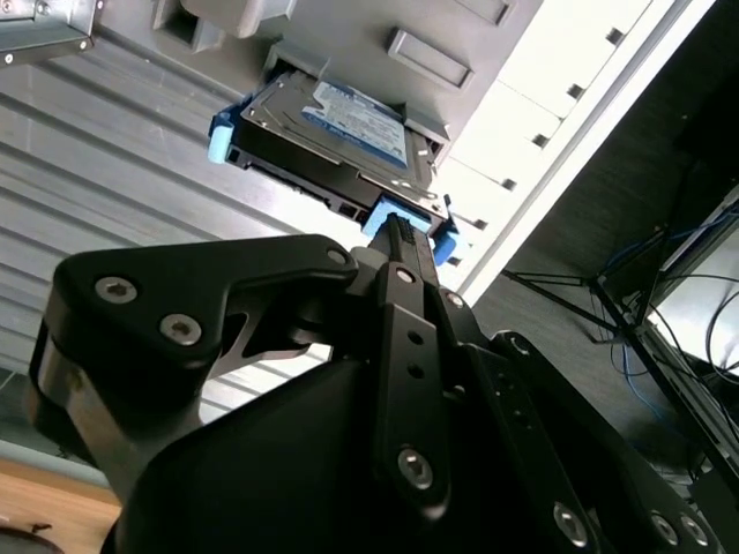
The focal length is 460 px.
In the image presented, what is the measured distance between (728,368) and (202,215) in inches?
61.34

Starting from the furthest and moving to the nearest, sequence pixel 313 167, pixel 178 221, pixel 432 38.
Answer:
pixel 178 221, pixel 432 38, pixel 313 167

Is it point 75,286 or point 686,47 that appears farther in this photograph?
point 686,47

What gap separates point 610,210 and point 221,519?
1.349 metres

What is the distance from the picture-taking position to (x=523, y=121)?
0.331 meters

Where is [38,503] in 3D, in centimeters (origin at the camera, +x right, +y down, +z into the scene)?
(-60.2, 42.0, 82.7)

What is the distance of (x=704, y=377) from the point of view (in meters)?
1.352

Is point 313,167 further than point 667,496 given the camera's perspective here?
Yes

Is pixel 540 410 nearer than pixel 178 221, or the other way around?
pixel 540 410

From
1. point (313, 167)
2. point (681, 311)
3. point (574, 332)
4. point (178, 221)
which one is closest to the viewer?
point (313, 167)

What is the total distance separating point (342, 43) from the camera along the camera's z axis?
0.979 feet

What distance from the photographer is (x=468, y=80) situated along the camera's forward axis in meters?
0.300

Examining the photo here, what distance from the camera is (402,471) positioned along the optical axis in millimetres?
62

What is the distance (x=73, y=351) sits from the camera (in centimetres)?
7.2

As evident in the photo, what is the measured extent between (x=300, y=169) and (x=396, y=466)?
0.506 ft

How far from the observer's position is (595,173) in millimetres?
1157

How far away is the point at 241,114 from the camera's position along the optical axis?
184 mm

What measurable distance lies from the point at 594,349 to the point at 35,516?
152.7cm

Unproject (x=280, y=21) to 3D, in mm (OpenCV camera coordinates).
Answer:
(-57, -164, 294)

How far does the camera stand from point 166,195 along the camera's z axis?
36.8 centimetres

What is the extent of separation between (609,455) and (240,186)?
0.329 metres

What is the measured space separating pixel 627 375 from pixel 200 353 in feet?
5.739

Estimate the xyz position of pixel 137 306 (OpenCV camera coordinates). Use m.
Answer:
(-0.037, 0.005, 0.073)
